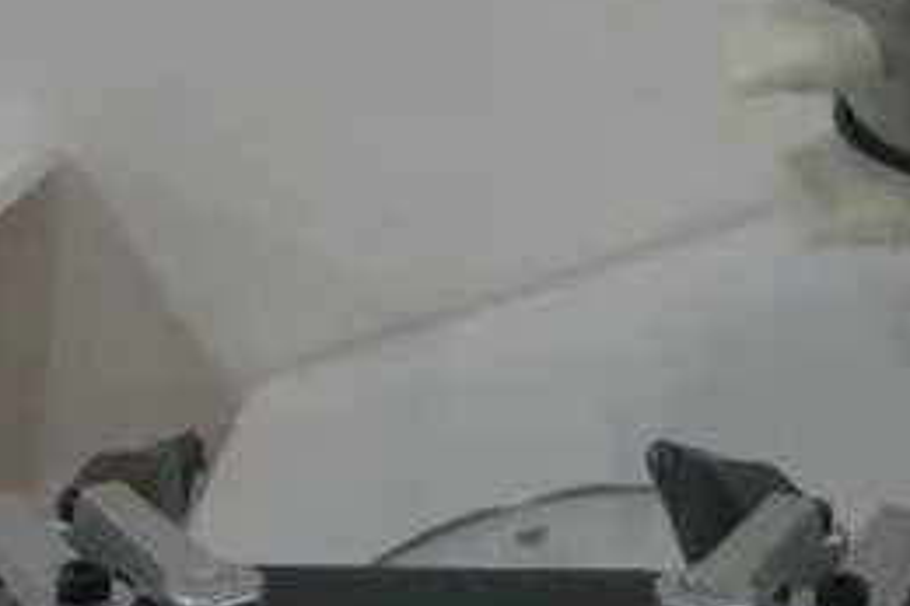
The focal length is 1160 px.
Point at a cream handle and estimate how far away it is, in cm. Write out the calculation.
Pixel: (806, 47)
Edge pixels: (732, 43), (872, 37)
Span in the image = sqrt((872 - 732)^2 + (43 - 37)^2) = 140 px
Actual span ≈ 4.4 cm
Depth = focal length * actual span / span in the image = 1160 * 4.4 / 140 = 36.5 cm
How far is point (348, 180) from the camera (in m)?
0.757
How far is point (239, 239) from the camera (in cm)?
78.2
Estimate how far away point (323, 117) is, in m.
0.746
